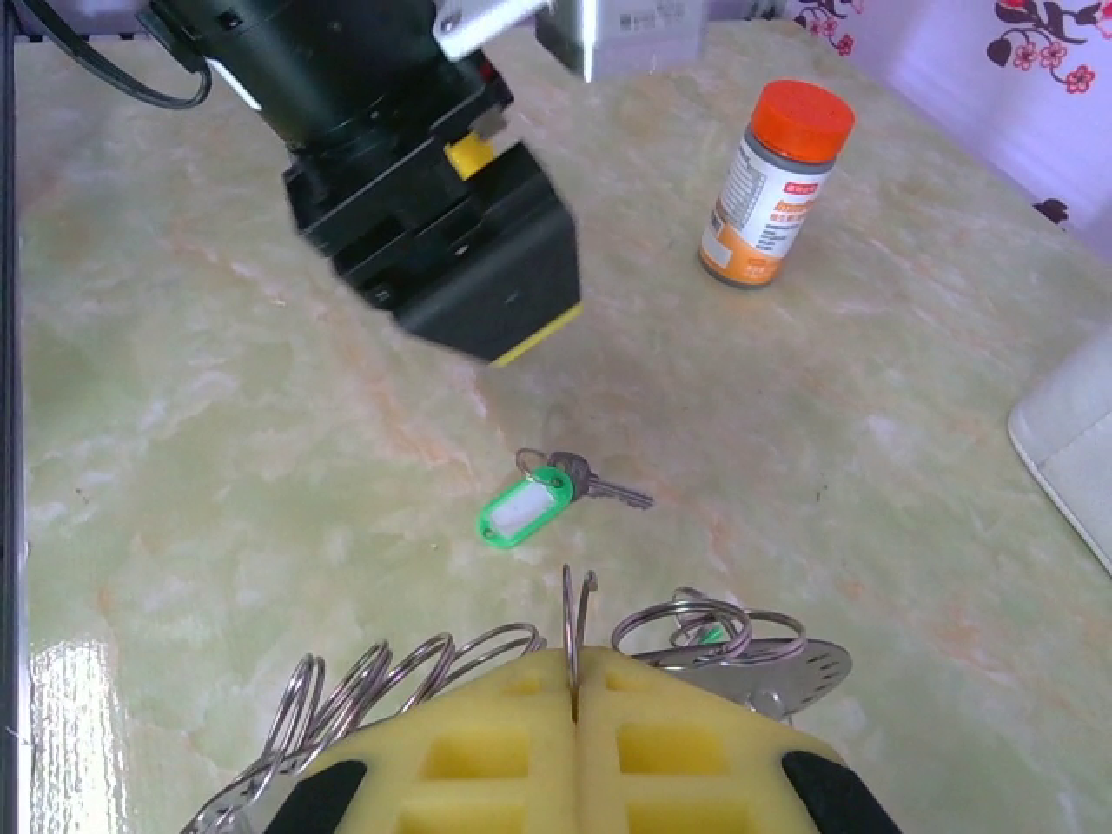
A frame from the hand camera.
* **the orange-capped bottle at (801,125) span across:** 0.050 m
